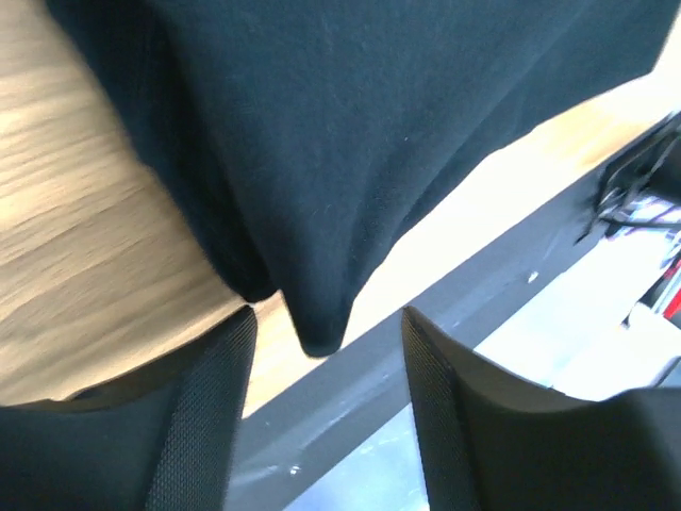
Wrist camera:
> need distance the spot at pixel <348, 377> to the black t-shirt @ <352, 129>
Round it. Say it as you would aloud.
seventeen centimetres
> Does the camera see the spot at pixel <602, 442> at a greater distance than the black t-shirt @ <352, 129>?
no
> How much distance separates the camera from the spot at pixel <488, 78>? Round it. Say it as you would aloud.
seventeen centimetres
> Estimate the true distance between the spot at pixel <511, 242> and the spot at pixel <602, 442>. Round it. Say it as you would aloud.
twenty-nine centimetres
